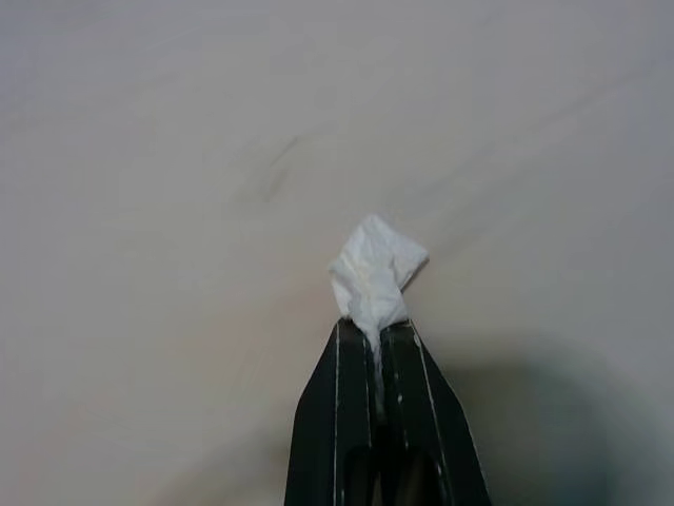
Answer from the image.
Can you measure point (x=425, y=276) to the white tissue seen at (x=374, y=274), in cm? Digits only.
2.0
